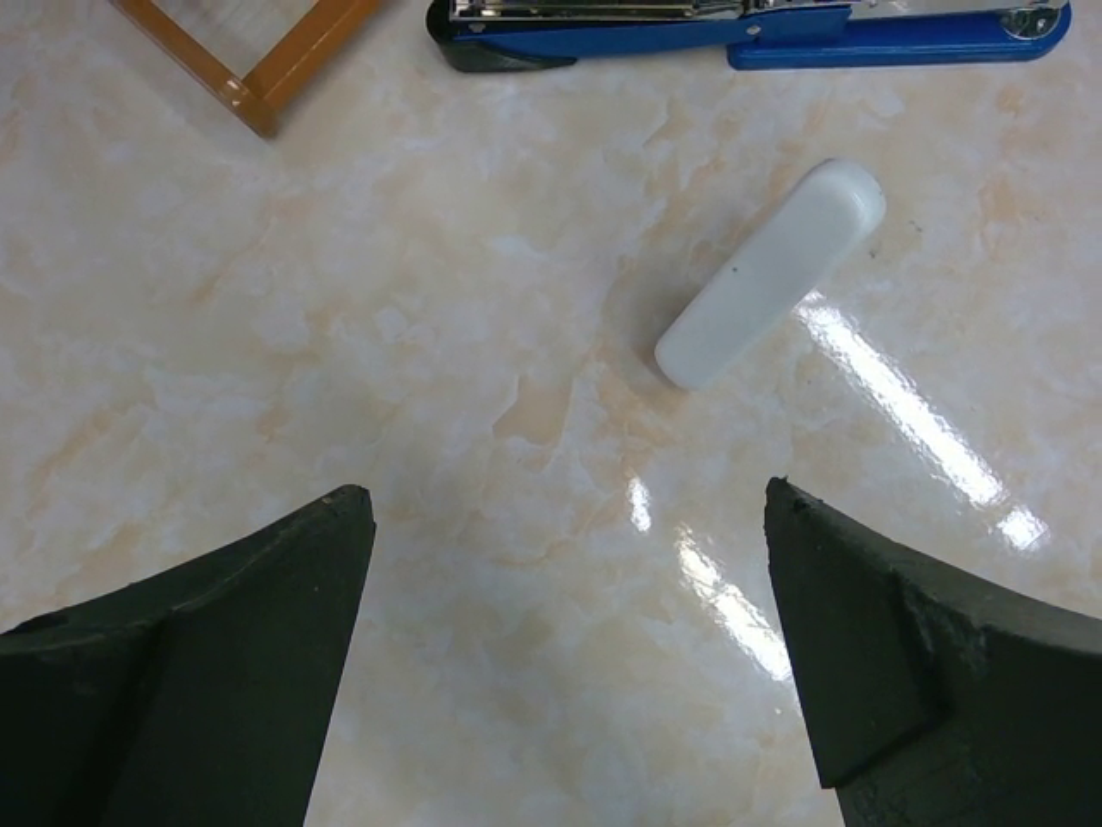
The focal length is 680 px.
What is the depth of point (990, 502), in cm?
29.2
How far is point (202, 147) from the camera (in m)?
0.326
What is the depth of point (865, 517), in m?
0.295
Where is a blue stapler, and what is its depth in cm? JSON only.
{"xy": [484, 35], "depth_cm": 29.7}
